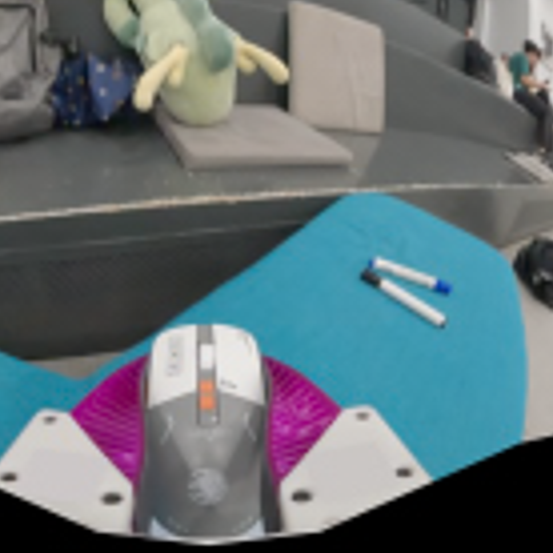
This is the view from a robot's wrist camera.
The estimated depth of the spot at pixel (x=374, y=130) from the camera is 52 in.
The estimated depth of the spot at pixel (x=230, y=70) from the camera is 29 in.
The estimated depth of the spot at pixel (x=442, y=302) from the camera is 20 in.
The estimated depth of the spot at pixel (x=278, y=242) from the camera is 29 in.
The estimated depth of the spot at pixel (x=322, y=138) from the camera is 38 in.
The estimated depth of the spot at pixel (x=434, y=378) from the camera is 15 in.
